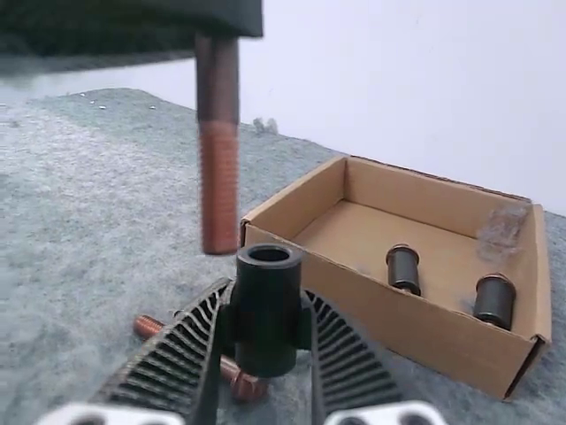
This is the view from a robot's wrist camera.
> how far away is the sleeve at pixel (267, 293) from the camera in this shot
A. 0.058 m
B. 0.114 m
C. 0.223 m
B
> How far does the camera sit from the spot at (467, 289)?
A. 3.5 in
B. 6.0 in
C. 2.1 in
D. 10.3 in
D
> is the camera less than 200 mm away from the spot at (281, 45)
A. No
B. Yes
A
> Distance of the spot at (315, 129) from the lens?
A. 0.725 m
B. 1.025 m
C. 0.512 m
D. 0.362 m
C
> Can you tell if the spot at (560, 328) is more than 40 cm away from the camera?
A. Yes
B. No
B
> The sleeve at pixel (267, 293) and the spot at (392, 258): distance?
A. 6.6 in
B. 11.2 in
A
